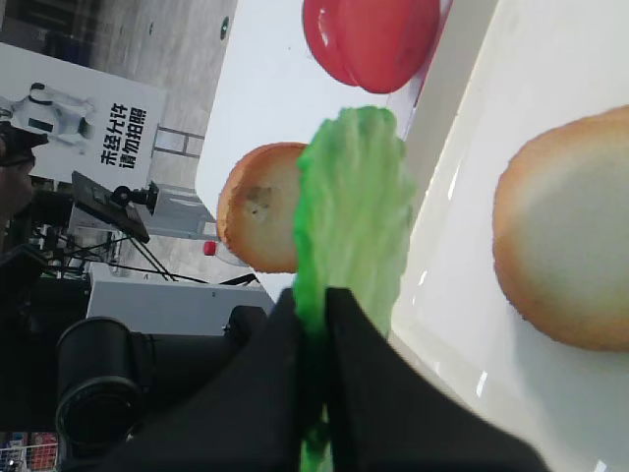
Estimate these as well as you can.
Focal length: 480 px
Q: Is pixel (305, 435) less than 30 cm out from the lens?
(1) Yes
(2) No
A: (1)
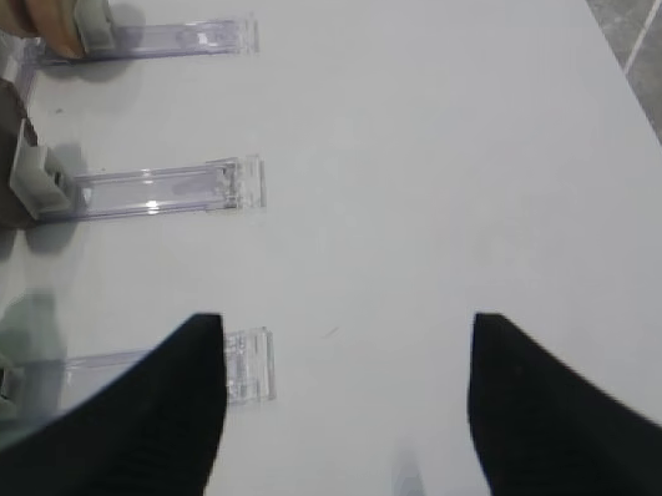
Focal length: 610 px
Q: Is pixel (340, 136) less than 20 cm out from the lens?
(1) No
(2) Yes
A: (1)
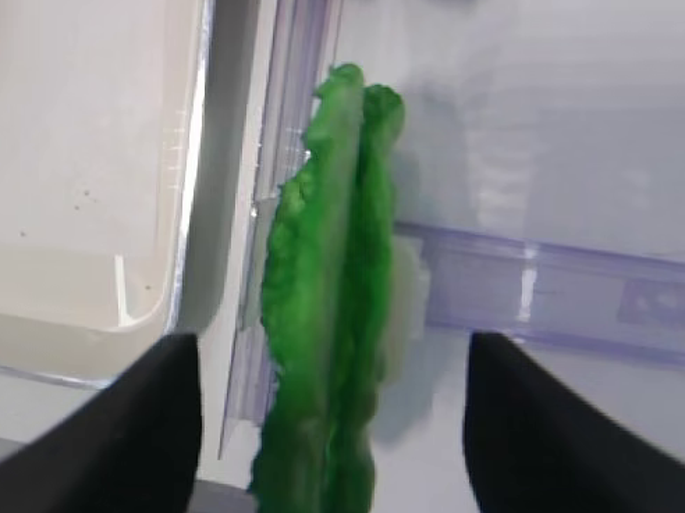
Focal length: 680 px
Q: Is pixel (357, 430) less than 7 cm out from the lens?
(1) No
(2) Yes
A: (1)
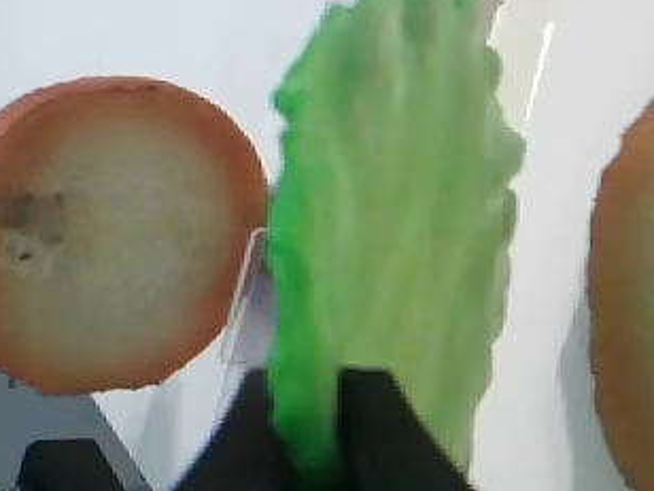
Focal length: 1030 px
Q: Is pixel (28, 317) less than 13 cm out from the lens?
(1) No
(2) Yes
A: (1)
